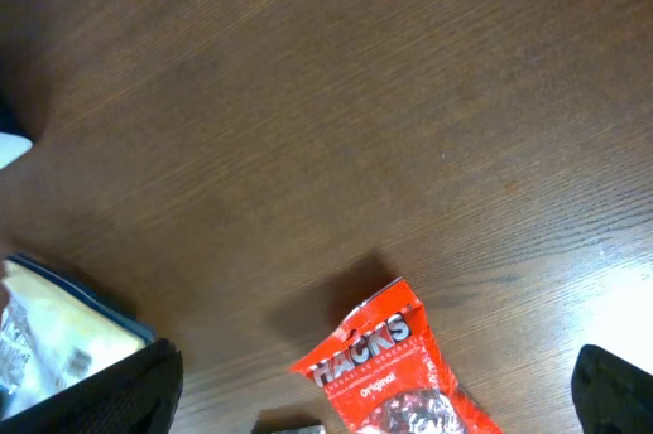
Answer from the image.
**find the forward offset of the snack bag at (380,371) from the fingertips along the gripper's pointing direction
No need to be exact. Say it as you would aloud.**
Sixteen centimetres.

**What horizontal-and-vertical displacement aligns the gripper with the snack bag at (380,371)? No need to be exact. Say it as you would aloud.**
Zero centimetres to the right and seventeen centimetres down.

